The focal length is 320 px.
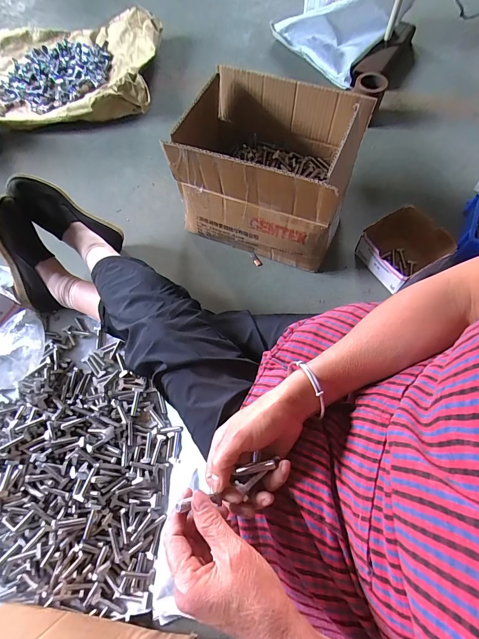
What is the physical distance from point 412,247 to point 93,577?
92.2 cm

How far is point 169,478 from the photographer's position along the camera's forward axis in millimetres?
606

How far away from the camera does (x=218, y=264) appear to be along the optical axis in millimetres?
788

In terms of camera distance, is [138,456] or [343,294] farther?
[343,294]

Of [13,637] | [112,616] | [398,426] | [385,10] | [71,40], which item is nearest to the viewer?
[398,426]

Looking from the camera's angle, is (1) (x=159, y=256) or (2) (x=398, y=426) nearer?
(2) (x=398, y=426)

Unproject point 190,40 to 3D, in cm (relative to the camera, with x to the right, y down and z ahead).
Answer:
(-16.0, -91.0, 104.1)

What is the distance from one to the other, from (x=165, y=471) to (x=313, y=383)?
1.388ft

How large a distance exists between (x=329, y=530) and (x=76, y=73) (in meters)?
1.395

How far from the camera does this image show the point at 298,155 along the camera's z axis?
2.504 feet

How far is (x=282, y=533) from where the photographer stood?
0.314 meters

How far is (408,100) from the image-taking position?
3.248 feet

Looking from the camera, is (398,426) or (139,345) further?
(139,345)

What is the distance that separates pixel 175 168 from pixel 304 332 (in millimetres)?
439

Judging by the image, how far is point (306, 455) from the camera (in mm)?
329

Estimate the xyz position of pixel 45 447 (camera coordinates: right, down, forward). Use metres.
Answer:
(-0.363, 0.239, 0.597)

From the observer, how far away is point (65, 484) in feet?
1.904

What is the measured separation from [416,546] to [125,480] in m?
0.539

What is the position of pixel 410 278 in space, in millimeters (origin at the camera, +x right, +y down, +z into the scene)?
(351, -84, 657)

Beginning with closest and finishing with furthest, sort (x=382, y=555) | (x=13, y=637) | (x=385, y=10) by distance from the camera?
(x=382, y=555)
(x=13, y=637)
(x=385, y=10)

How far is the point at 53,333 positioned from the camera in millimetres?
730

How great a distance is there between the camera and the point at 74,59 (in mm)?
1073

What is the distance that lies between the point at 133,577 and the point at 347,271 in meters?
0.736
